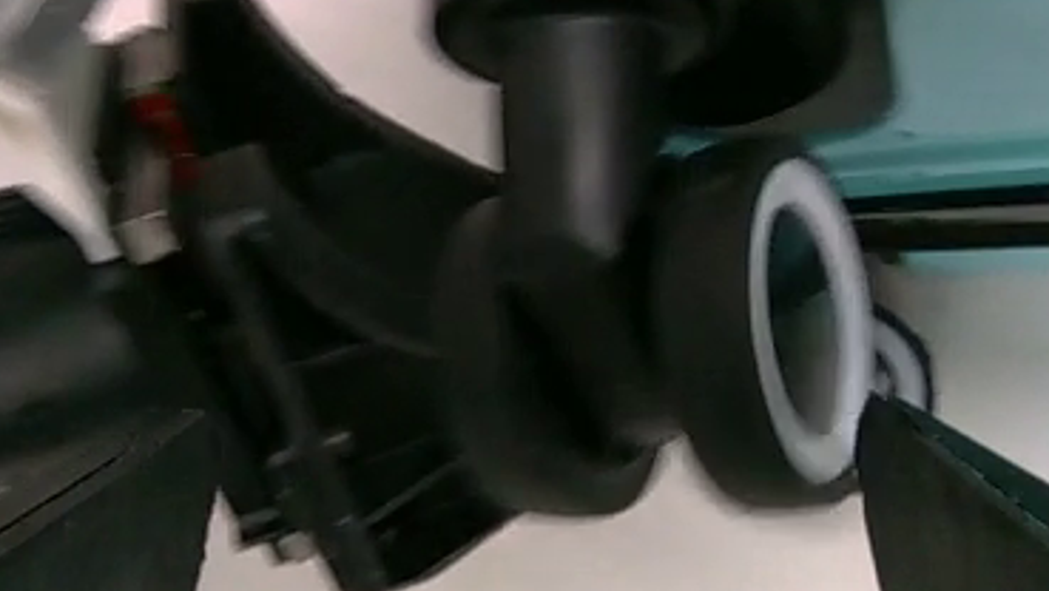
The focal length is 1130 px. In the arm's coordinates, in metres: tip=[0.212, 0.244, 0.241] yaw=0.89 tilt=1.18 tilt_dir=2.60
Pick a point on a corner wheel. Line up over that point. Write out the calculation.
Corner wheel: pixel (794, 328)
Going straight down, the gripper lands at: (785, 530)
Offset right in the picture ≈ 0.030 m
Offset up in the picture ≈ 0.020 m
Picture right, in the arm's axes = (cos(yaw), sin(yaw)) = (cos(0.89), sin(0.89)) = (0.629, 0.777)
Picture up, in the arm's axes = (-sin(yaw), cos(yaw)) = (-0.777, 0.629)
Move = offset right × picture right + offset up × picture up = 0.030 × (0.629, 0.777) + 0.020 × (-0.777, 0.629) = (0.003, 0.036) m
New position = tip + move = (0.212, 0.244) + (0.003, 0.036) = (0.215, 0.280) m
Distance to move = √(0.003² + 0.036²) = 0.036 m
Lined up to begin with (within 0.02 m)? 0.036 ≥ 0.02, so no
